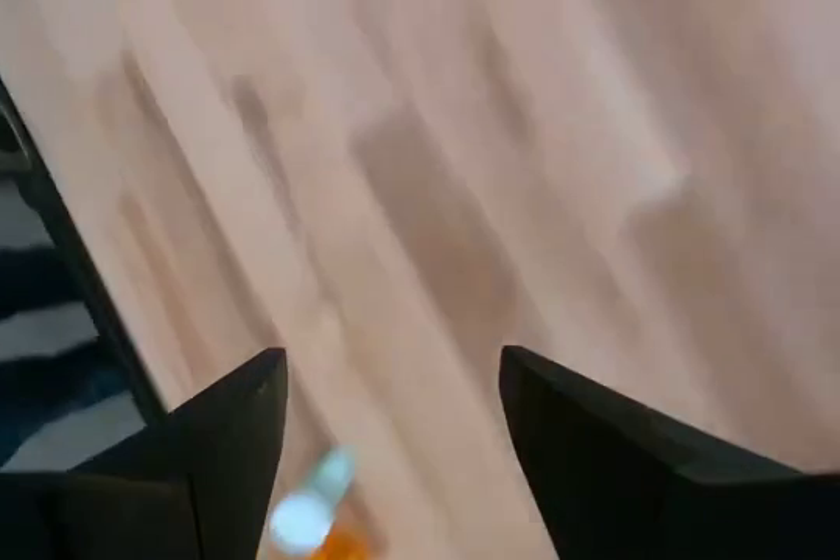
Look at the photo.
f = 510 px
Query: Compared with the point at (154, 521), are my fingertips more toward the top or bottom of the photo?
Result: top
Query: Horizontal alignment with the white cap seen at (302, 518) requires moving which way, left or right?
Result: left
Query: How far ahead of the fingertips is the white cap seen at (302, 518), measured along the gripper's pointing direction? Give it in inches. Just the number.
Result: 3.5
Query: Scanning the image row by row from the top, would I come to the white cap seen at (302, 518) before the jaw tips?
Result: no
